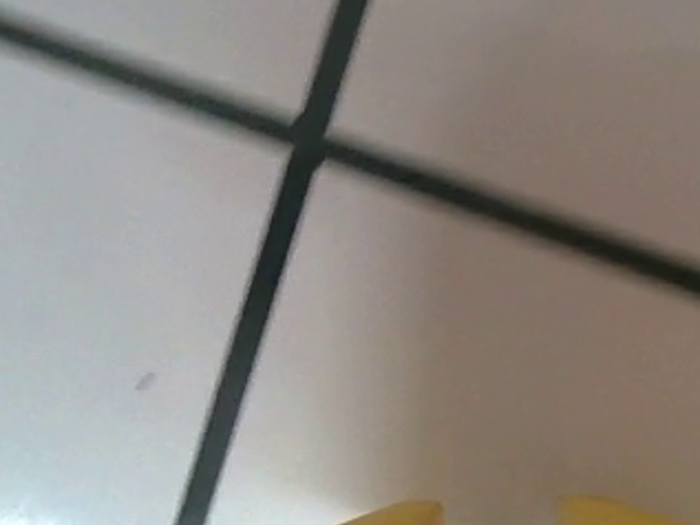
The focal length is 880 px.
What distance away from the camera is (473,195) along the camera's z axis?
10.0 cm

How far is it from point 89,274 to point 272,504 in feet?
0.121

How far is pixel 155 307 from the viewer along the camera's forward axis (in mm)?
113

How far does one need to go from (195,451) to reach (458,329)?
0.123 ft

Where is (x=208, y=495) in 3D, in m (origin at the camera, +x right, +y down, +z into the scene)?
(-0.017, 0.029, 0.115)

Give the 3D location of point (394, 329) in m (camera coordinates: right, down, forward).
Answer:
(0.006, 0.008, 0.105)

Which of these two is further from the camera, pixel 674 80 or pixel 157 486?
pixel 157 486

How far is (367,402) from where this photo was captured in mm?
107

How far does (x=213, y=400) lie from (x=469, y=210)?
1.59 inches

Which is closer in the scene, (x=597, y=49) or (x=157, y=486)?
(x=597, y=49)

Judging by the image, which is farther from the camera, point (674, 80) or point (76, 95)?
point (76, 95)

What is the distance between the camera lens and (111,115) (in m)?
0.112

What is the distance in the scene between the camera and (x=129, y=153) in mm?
112

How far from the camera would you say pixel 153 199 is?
11.1 centimetres

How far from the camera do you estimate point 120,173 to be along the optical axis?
11.2cm

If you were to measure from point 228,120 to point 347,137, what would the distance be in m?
0.015

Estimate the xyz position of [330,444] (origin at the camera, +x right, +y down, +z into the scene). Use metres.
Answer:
(-0.002, 0.022, 0.109)

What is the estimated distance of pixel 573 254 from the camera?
0.097 metres

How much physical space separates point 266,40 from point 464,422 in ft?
0.167

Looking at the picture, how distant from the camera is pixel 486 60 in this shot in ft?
0.318
